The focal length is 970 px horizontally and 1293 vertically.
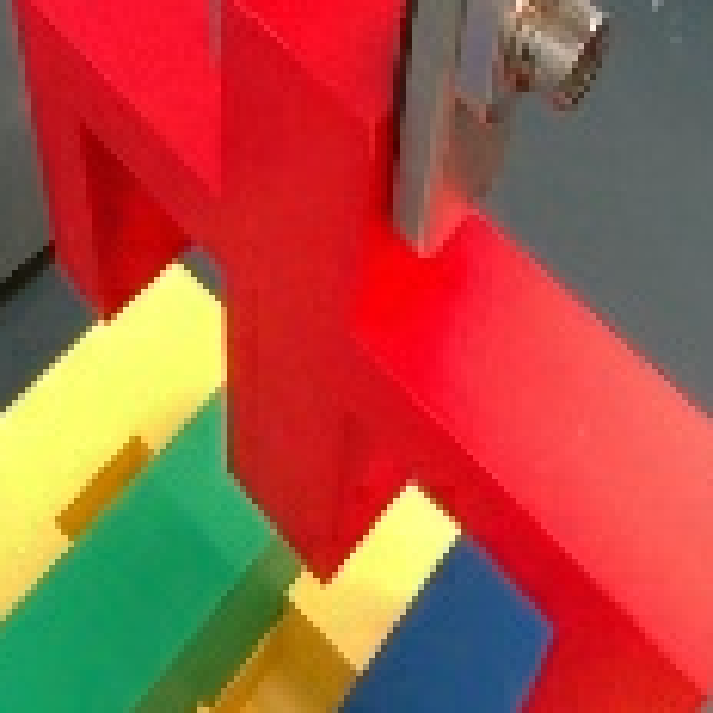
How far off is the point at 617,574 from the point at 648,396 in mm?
25

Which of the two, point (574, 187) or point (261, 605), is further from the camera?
point (574, 187)

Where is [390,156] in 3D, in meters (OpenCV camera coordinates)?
(0.005, -0.021, 0.136)

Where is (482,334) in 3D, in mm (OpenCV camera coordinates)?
(20, -3, 156)

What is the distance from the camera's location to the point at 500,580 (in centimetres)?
25.0

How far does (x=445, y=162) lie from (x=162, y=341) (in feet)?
0.663

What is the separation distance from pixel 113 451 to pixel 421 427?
166mm

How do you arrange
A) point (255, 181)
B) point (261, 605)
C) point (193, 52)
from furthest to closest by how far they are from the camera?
point (261, 605) > point (193, 52) > point (255, 181)

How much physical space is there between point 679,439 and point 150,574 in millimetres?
142

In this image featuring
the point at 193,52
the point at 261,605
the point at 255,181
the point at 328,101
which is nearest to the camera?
the point at 328,101

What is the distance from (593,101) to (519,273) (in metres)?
0.341

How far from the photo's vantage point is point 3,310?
0.390 meters

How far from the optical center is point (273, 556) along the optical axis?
10.14 inches

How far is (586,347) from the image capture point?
0.157m

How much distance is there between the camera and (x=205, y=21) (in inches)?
7.28

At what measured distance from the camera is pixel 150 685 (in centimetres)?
23.0

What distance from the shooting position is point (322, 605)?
27.4 cm

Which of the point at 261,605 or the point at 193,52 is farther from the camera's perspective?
the point at 261,605

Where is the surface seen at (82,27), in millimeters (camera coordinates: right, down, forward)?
(-53, -48, 181)

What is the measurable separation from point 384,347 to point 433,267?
0.050ft

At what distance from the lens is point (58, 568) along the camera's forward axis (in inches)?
9.58

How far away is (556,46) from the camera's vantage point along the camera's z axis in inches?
4.28

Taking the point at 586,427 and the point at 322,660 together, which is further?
the point at 322,660
